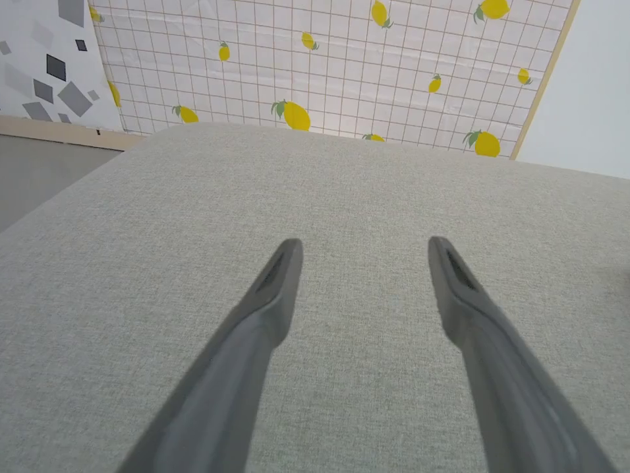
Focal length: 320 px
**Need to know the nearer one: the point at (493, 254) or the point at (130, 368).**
point at (130, 368)

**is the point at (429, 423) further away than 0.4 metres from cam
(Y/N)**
N

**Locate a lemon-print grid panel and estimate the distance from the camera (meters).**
(330, 65), 0.888 metres

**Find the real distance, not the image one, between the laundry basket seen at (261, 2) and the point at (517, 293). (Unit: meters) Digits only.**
not in view

